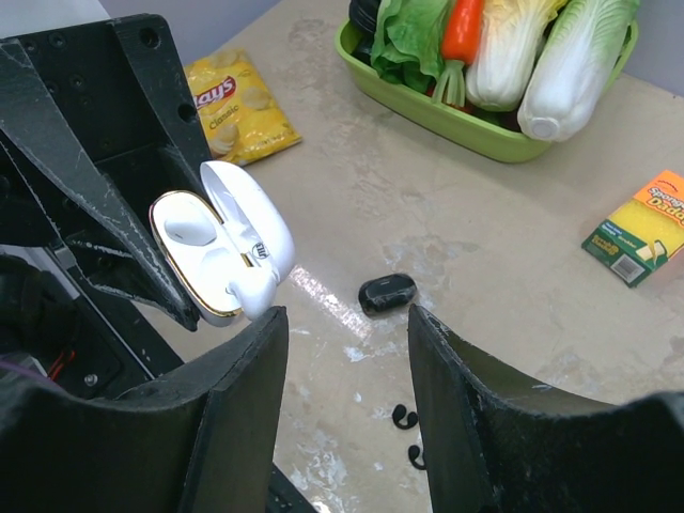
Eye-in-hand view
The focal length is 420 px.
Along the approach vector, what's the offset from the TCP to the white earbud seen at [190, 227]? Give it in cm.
2.4

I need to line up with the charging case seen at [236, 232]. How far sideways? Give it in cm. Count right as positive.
-4.1

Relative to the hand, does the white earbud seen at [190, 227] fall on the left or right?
left

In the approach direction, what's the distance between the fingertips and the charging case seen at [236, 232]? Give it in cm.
2.6

